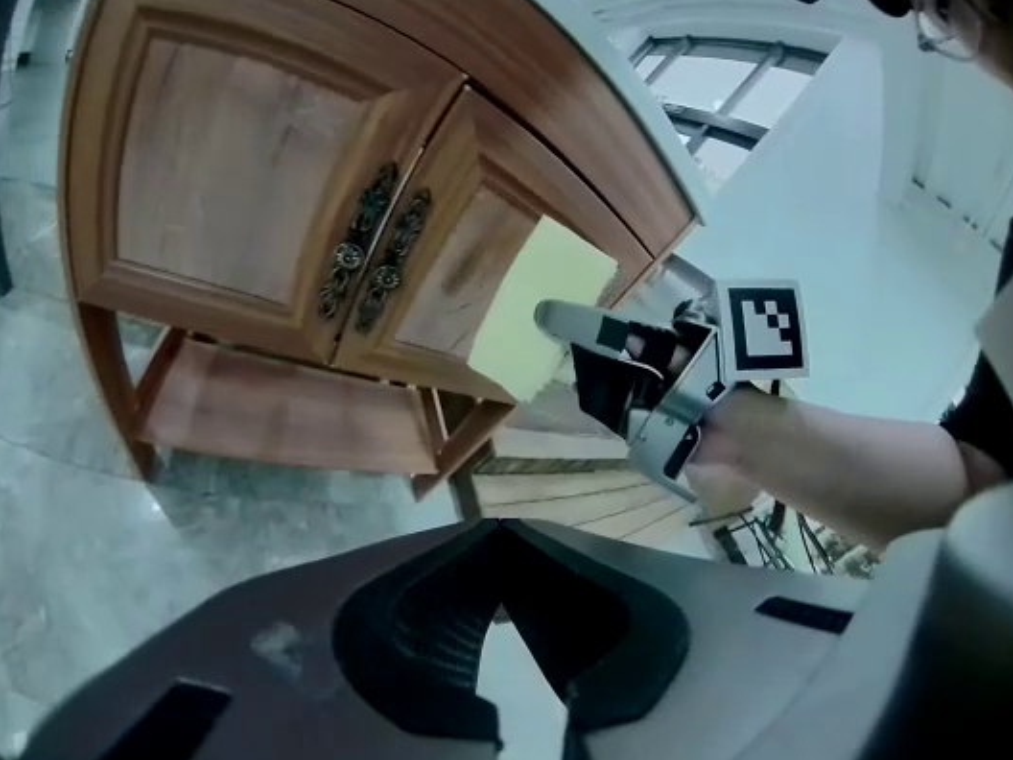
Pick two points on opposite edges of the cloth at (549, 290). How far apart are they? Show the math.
Physical size ≈ 13.8 cm
Edge pixels: (495, 381), (581, 238)
Size in pixels = sqrt((581 - 495)^2 + (381 - 238)^2) = 167 px
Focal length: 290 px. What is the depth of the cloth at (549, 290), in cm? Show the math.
Distance from the camera = focal length * physical size / size in pixels = 290 * 13.8 / 167 = 24.0 cm
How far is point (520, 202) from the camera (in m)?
0.226
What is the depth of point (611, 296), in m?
0.334
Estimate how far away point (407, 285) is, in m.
0.251
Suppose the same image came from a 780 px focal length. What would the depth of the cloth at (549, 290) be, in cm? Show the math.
Distance from the camera = focal length * physical size / size in pixels = 780 * 13.8 / 167 = 64.5 cm
